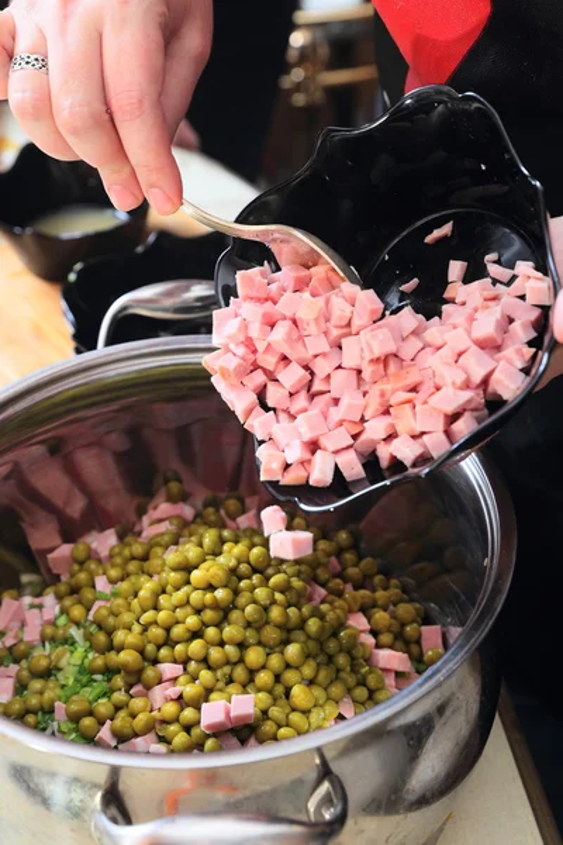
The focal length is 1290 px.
Query: Compute the depth of the metal spoon at (x=279, y=242) in camera coordinates.
Result: Maybe 52.4 cm.
Query: Give me the longest visible dimension of the pile of diced ham at (x=370, y=365).
Result: My estimate is 12.4 cm.
Query: What's the real length of the pot handle at (x=227, y=824), longest dimension?
Result: close to 8.2 cm
Query: I'm wondering whether the metal spoon at (x=279, y=242) is less wide than 2 cm.
Result: No.
Query: Next: the pot handle at (x=227, y=824) or the pile of diced ham at (x=370, y=365), which is closer to the camera?
Result: The pot handle is closer to the camera.
